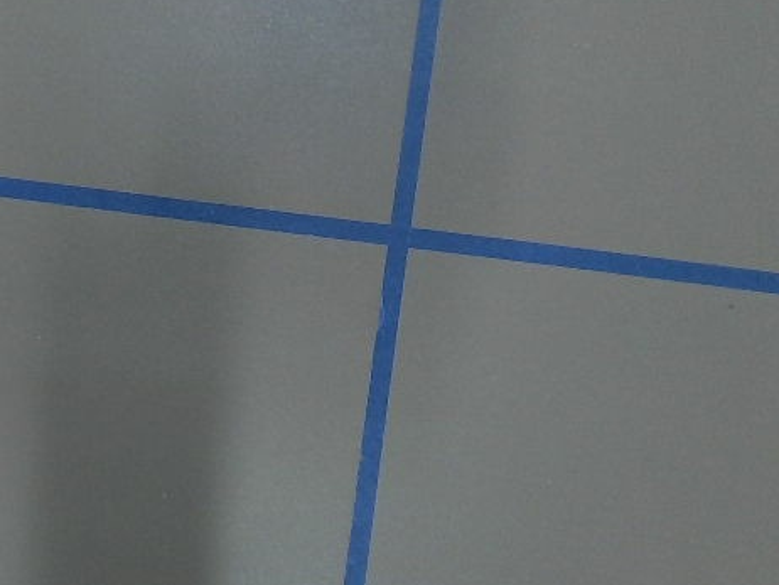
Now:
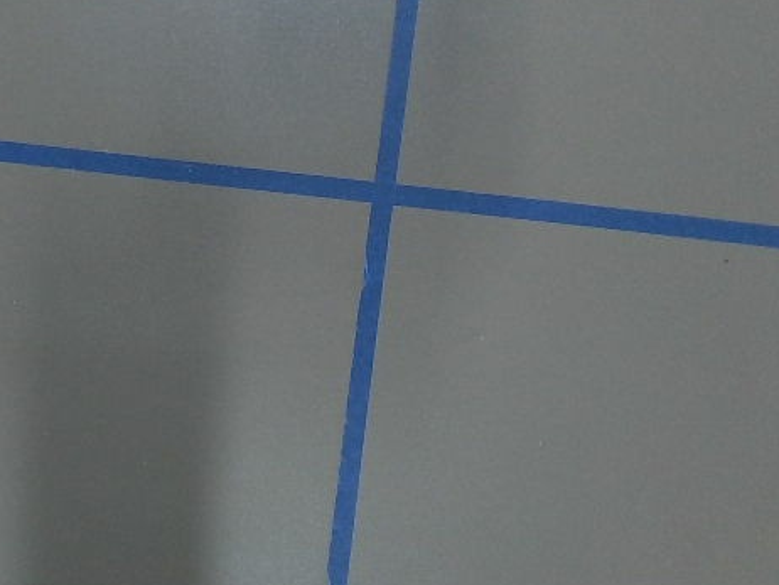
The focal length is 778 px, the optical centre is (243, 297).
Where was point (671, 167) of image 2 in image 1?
[678, 215]
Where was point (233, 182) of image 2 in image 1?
[254, 224]
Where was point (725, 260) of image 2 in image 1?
[729, 305]
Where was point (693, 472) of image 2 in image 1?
[698, 511]
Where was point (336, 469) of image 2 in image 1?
[351, 504]
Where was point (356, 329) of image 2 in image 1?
[371, 368]
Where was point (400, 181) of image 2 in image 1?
[415, 225]
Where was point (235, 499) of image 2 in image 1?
[252, 532]
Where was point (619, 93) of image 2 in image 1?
[627, 143]
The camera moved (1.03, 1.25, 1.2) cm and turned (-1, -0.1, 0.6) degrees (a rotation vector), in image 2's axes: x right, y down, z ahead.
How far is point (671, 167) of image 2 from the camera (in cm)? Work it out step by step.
In image 1: (678, 215)
Lens distortion: small
Without the rotation = (678, 215) rotated by (1, 0.1, -0.6) degrees = (680, 197)
Parallax in y = 197 − 167 = 30 px
Pixels from centre = 197 − 297 = -100 px
Depth = (focal length × move down − pixels from centre × move ahead) / parallax = (778 × 1.25 − (-100) × 1.2) / 30 = (972.5 − (-120)) / 30 = 1092.5 / 30 = 36.4 cm
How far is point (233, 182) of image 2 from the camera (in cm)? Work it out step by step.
In image 1: (254, 224)
Lens distortion: small
Without the rotation = (254, 224) rotated by (1, 0.1, -0.6) degrees = (255, 210)
Parallax in y = 210 − 182 = 28 px
Pixels from centre = 210 − 297 = -87 px
Depth = (focal length × move down − pixels from centre × move ahead) / parallax = (778 × 1.25 − (-87) × 1.2) / 28 = (972.5 − (-104.4)) / 28 = 1076.9 / 28 = 38.5 cm
